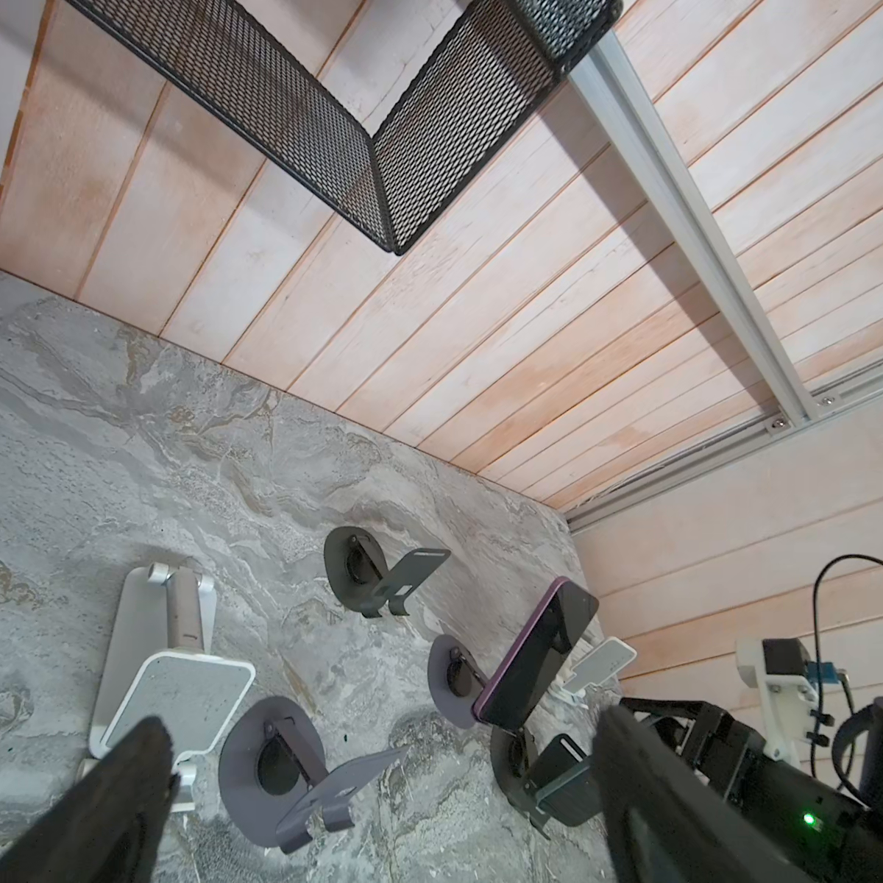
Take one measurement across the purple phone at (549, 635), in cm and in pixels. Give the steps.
Physical span ≈ 14.6 cm
Endpoints: (492, 725), (580, 587)
Span in the image = √((580 − 492)² + (725 − 587)²) = 164 px
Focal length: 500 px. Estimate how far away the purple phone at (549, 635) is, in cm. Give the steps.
Depth = focal length × physical span / span in the image = 500 × 14.6 / 164 = 44.5 cm
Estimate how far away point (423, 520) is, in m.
0.606
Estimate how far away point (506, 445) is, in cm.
73.2
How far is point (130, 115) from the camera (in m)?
0.333
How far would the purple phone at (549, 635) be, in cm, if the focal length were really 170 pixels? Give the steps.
Depth = focal length × physical span / span in the image = 170 × 14.6 / 164 = 15.1 cm
